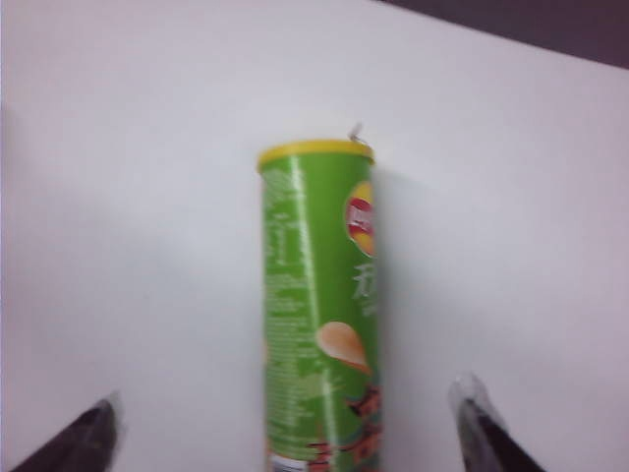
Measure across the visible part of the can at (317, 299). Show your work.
Actual size ~ 6.3 cm
Edge pixels: (263, 301), (377, 298)
Size in the image = sqrt((377 - 263)**2 + (301 - 298)**2) = 114 px
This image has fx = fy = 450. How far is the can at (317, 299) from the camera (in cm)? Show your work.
Distance from the camera = focal length * actual size / size in the image = 450 * 6.3 / 114 = 24.9 cm
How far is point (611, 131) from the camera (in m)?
0.281
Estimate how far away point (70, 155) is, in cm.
36.4
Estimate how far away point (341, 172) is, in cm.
24.3
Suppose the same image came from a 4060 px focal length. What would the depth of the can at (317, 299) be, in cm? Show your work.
Distance from the camera = focal length * actual size / size in the image = 4060 * 6.3 / 114 = 224.4 cm
